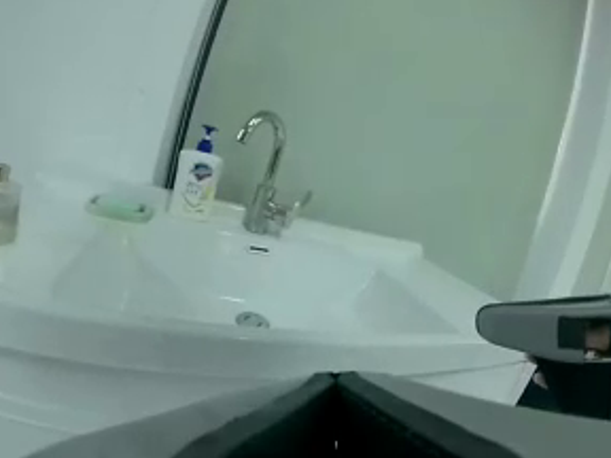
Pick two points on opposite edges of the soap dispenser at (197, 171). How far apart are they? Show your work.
Real size ≈ 19.8 cm
Opposite edges: (186, 217), (209, 127)
Apparent size = √((209 - 186)² + (217 - 127)²) = 93 px
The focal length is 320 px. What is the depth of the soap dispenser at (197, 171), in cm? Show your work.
Depth = focal length · real size / apparent size = 320 · 19.8 / 93 = 68.1 cm
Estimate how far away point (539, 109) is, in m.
1.25
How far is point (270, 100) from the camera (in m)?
0.88
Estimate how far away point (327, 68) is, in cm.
91.1
